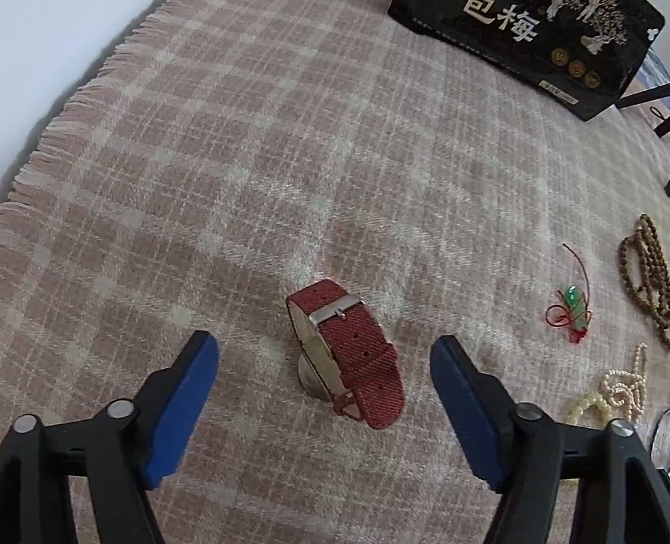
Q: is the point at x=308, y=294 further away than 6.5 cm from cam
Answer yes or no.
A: yes
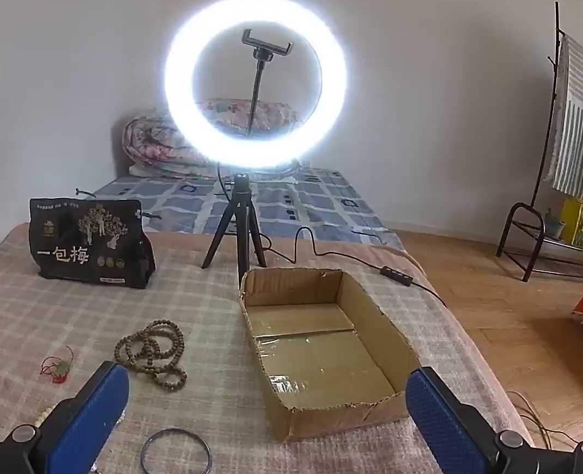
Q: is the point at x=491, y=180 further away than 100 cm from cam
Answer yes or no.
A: yes
